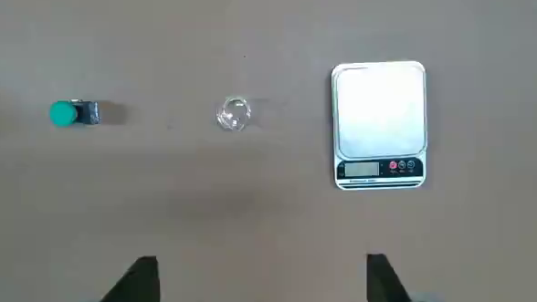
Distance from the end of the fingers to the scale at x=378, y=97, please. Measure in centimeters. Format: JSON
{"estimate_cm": 42.9}

